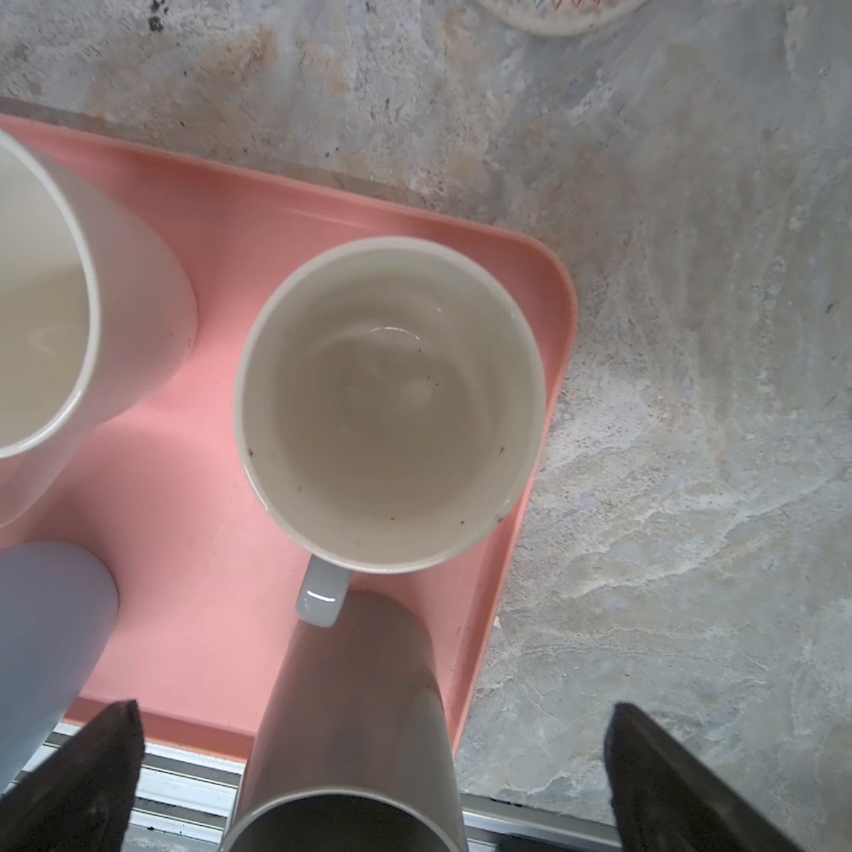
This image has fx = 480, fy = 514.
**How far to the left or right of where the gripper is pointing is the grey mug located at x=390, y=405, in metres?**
Should be 0.016 metres right.

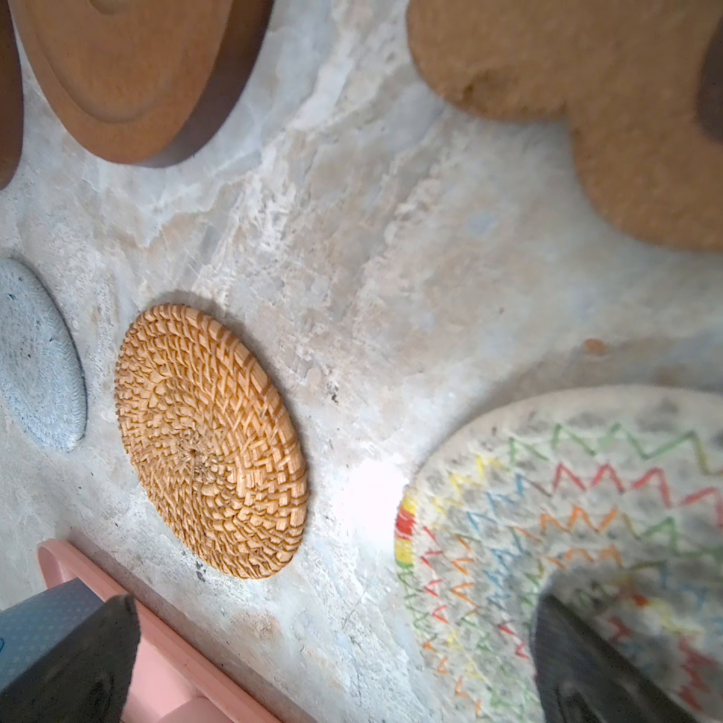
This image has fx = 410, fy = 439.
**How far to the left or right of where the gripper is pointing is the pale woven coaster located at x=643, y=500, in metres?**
Should be 0.063 metres right.

